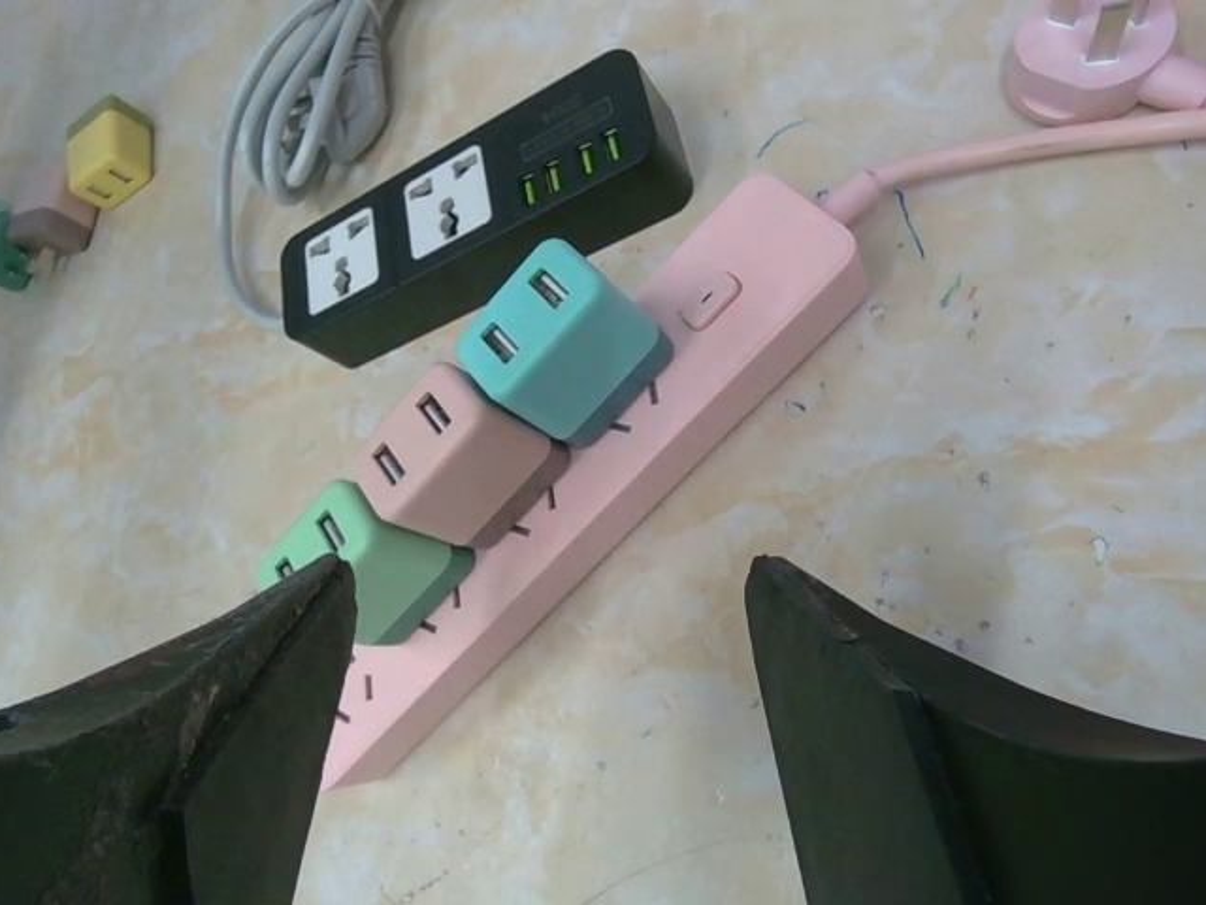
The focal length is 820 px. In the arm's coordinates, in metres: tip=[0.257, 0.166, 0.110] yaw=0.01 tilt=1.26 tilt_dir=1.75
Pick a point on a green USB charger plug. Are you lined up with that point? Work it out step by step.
Green USB charger plug: at (407, 566)
Going straight down, the gripper lands at: (728, 636)
Error right in the picture ≈ -0.072 m
Error up in the picture ≈ 0.017 m
Picture right, in the arm's axes = (cos(yaw), sin(yaw)) = (cos(0.01), sin(0.01)) = (1.000, 0.010)
Picture up, in the arm's axes = (-sin(yaw), cos(yaw)) = (-0.010, 1.000)
Move = error right · picture right + error up · picture up = -0.072 · (1.000, 0.010) + 0.017 · (-0.010, 1.000) = (-0.072, 0.016) m
Target = tip + move = (0.257, 0.166) + (-0.072, 0.016) = (0.185, 0.182) m
Length of the move = √((-0.072)² + 0.016²) = 0.074 m
Lined up (within 0.02 m)? 0.074 ≥ 0.02, so no
